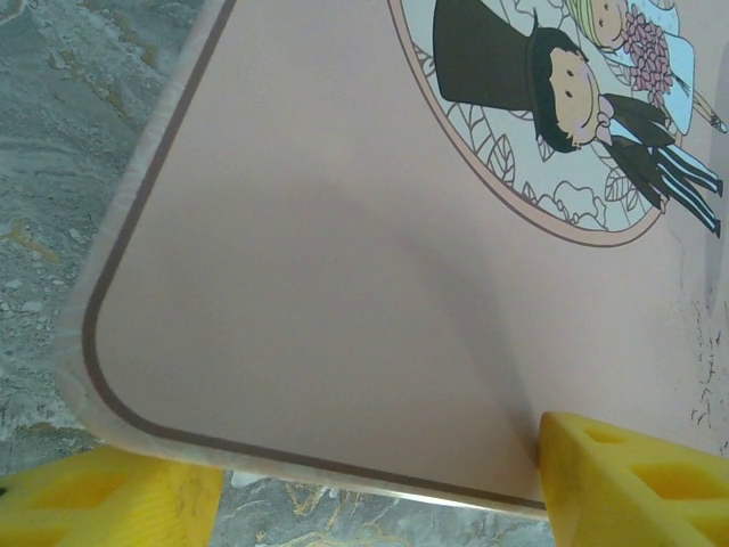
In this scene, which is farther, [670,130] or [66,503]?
[670,130]

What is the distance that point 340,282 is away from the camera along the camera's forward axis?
74 mm

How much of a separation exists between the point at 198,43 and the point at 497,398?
3.21 inches

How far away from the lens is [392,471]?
0.075m

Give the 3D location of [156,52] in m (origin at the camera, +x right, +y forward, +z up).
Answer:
(-0.070, 0.144, 0.072)

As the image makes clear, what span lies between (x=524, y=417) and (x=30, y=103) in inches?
6.10

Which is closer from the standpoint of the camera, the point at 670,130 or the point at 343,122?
the point at 343,122

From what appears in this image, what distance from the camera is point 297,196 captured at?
72 millimetres

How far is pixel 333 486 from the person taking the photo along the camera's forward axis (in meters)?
0.070

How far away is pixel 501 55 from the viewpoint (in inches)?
3.94

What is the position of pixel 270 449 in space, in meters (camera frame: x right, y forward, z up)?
(-0.015, 0.065, -0.026)

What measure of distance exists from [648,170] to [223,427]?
128mm

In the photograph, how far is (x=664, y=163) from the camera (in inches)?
5.10

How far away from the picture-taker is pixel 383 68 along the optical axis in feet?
0.273

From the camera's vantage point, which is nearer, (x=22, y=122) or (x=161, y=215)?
(x=161, y=215)

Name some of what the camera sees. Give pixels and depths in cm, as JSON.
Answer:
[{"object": "pink box", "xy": [286, 286], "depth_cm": 6.9}]

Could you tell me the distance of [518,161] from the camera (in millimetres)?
100
